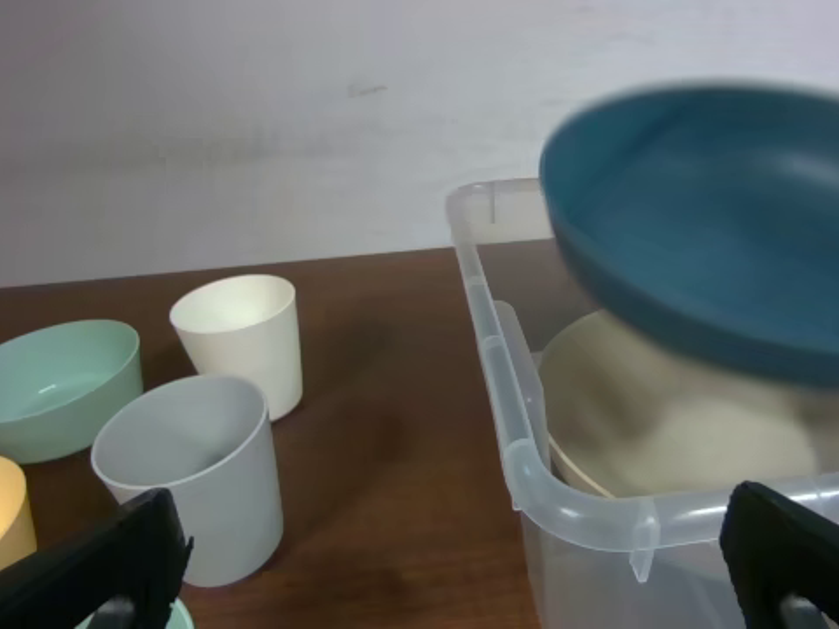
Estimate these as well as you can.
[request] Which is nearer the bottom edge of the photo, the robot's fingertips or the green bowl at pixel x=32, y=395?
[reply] the robot's fingertips
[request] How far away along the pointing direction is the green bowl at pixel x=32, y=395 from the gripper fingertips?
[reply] approx. 27.2 cm
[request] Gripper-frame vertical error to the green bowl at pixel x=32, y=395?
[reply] 16.1 cm down
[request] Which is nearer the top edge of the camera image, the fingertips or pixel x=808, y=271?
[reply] pixel x=808, y=271
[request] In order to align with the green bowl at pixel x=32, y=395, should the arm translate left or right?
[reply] left
